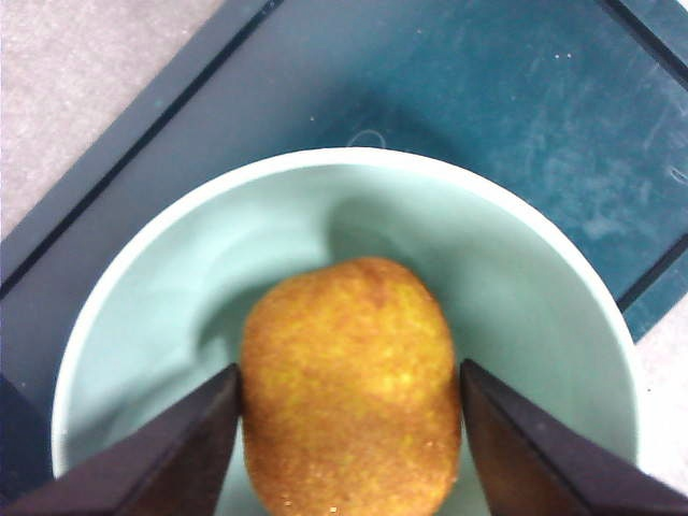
<question>Which is the far one, the point at (602,42) or the point at (429,372)?</question>
<answer>point at (602,42)</answer>
<question>Which is further into the scene, the point at (380,267) or the point at (184,403)?</question>
<answer>point at (380,267)</answer>
<question>What's the additional depth of the point at (579,201) compared with the point at (221,200)? (in cm) Leave out the unit.</question>
<answer>5.1</answer>
<question>What's the depth to the point at (410,194)? (in cm) Leave out the unit.</question>
<answer>11.6</answer>
<question>If you measured straight from the point at (602,42) to the point at (221,200) with a ruler, what would you get? (in cm) Leave out the unit.</question>
<answer>13.2</answer>
<question>Give me the direct distance from the point at (410,194) to the point at (184,403). (in cm) Leave out the unit.</question>
<answer>6.8</answer>
